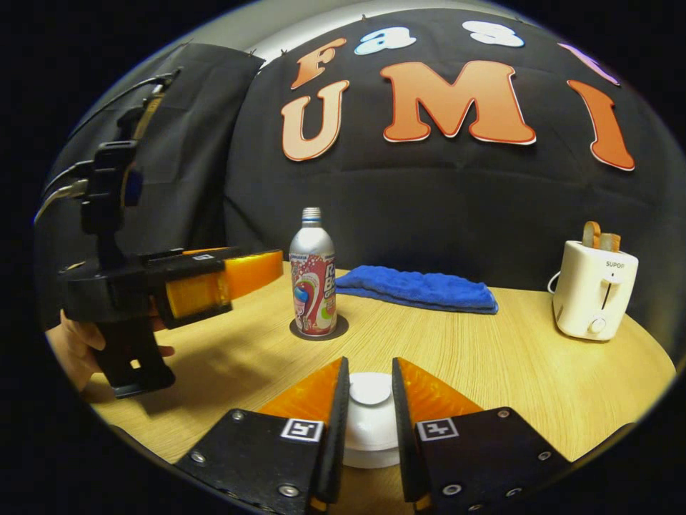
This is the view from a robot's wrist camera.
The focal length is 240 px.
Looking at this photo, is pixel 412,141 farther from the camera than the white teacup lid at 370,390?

Yes

